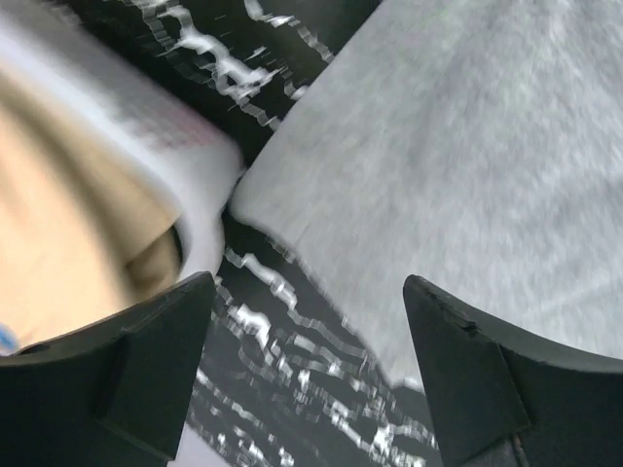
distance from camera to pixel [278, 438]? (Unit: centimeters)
around 37.2 cm

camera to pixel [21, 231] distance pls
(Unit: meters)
around 0.197 m

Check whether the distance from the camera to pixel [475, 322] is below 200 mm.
yes

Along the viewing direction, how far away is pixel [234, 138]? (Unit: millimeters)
around 241 mm

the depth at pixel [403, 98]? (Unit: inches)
around 7.3 in

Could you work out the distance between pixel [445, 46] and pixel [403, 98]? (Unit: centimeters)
around 2.9 cm

